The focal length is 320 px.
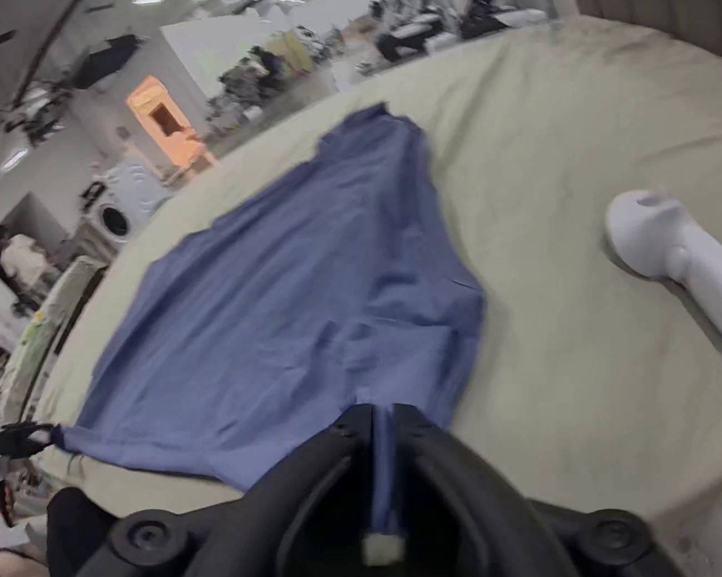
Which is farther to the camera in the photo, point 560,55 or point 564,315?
point 560,55

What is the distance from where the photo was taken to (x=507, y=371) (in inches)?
6.51

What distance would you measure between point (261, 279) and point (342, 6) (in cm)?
750.3

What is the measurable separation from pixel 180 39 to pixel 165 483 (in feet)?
26.95

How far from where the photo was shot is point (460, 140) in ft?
1.15

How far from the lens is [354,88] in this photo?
2.847 feet

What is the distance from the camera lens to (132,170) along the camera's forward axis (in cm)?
239.4

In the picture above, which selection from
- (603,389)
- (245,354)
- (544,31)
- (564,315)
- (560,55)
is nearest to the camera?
(603,389)

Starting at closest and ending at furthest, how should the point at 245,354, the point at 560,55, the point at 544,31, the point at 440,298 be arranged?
the point at 440,298
the point at 245,354
the point at 560,55
the point at 544,31

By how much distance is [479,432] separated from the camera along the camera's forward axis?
5.98 inches

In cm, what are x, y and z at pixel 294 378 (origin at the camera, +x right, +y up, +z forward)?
(-4.9, -6.5, 22.2)

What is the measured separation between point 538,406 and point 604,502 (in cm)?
6.5

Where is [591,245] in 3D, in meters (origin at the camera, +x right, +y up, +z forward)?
(0.162, 0.029, 0.182)

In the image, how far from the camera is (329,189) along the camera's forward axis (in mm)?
393

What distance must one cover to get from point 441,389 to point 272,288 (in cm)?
20.0

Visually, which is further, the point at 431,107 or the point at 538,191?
the point at 431,107

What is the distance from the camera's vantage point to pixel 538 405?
144 millimetres

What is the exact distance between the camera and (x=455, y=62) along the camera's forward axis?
624 millimetres

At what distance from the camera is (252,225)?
1.465ft

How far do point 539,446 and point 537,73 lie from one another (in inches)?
21.85

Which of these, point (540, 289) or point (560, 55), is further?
point (560, 55)

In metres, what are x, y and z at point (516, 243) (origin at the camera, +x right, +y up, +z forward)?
(0.117, 0.033, 0.217)

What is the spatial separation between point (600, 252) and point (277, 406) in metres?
0.25
